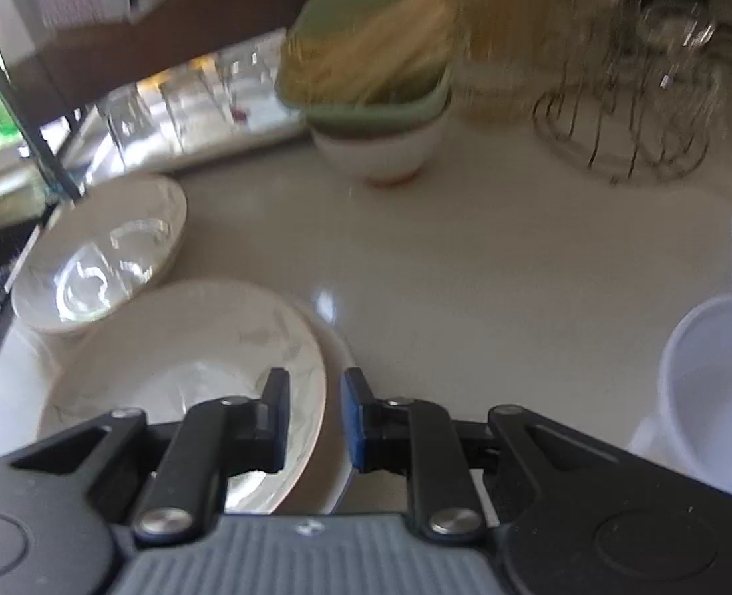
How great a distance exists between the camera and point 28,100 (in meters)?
0.443

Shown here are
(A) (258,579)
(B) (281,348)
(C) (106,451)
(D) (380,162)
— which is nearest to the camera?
(A) (258,579)

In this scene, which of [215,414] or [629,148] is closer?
[215,414]

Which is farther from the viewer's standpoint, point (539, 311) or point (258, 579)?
point (539, 311)

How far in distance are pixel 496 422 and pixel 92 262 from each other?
1.451 feet

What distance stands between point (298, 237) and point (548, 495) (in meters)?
0.342

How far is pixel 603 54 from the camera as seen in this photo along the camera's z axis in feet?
1.230

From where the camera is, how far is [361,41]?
323 millimetres

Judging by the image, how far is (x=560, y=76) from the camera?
1.294ft

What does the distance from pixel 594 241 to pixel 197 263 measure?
31.1cm

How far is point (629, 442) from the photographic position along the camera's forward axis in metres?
0.235

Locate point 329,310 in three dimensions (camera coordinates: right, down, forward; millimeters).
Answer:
(-25, 9, 335)

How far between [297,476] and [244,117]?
1.310ft

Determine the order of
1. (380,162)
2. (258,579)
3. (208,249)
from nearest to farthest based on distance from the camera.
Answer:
(258,579) → (380,162) → (208,249)

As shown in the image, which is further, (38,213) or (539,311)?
(38,213)

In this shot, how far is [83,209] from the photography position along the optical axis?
43.3 cm

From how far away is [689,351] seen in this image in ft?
0.720

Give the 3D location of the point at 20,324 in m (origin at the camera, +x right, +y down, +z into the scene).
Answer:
(-0.329, 0.032, 0.390)

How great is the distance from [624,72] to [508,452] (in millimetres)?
462

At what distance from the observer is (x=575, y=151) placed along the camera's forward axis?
38.7cm

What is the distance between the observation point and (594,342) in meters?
0.279

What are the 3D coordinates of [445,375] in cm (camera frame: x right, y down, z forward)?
(4.7, 4.6, 28.6)

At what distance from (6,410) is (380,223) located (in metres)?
0.349
